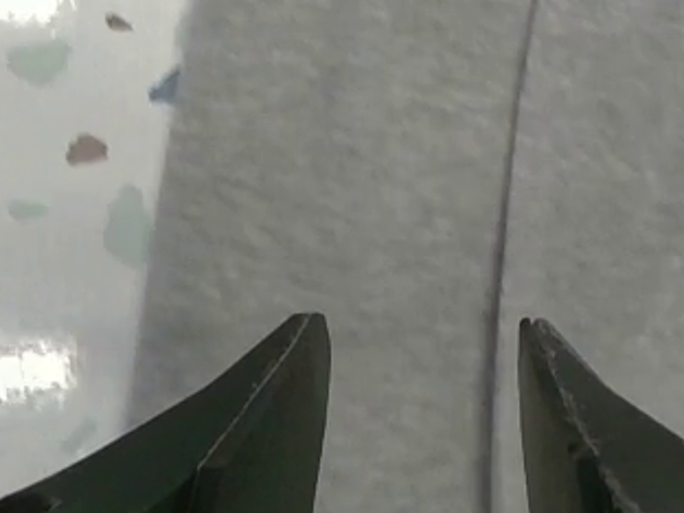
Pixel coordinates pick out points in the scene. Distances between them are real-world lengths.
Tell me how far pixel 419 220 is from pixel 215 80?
0.068 metres

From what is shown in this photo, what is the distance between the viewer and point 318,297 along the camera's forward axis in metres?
0.245

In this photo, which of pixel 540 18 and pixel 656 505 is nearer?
pixel 656 505

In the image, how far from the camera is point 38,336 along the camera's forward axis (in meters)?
0.236

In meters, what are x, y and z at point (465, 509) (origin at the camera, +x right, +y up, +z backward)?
(0.038, -0.076, -0.261)

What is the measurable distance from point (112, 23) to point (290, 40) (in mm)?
45

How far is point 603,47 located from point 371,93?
73 millimetres

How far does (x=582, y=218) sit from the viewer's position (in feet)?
0.832

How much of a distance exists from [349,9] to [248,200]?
0.195ft

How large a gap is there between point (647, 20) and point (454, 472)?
0.149 metres

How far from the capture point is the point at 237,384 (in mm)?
112

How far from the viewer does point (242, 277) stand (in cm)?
24.1

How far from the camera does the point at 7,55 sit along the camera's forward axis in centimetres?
22.5

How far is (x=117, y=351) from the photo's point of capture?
24.0cm

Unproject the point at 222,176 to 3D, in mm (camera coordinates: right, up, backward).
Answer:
(-32, 22, -237)

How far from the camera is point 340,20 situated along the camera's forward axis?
0.772ft

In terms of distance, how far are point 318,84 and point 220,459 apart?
0.535 ft

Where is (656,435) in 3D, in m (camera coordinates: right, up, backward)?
(0.034, -0.020, -0.091)

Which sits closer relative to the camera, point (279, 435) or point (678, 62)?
point (279, 435)

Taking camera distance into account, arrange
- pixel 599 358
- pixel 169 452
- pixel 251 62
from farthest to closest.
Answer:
pixel 599 358 → pixel 251 62 → pixel 169 452

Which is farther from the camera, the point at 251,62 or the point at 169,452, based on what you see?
the point at 251,62

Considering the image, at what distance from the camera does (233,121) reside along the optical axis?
0.772ft

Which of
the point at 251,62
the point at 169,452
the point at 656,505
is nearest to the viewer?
the point at 656,505
